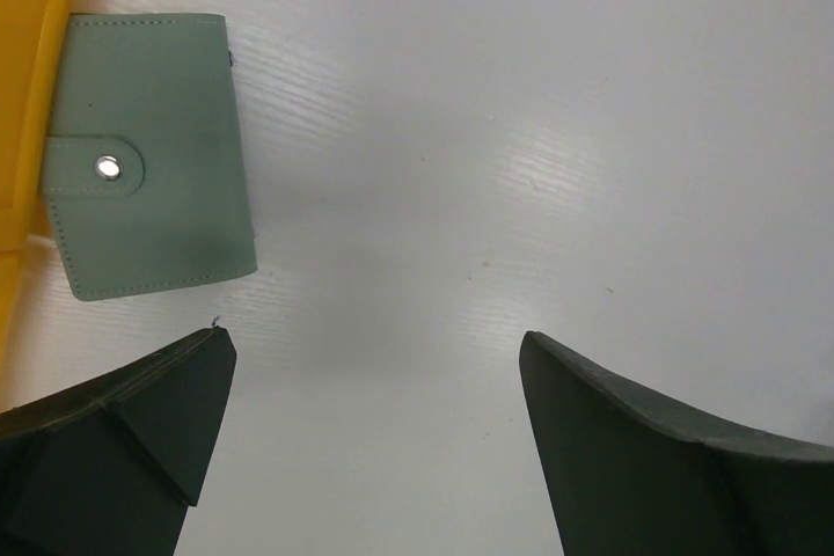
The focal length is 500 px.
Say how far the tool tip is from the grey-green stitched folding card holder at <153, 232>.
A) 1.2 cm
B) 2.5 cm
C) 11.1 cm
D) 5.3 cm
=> C)
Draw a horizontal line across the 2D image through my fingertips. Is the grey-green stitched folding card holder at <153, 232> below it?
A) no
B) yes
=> A)
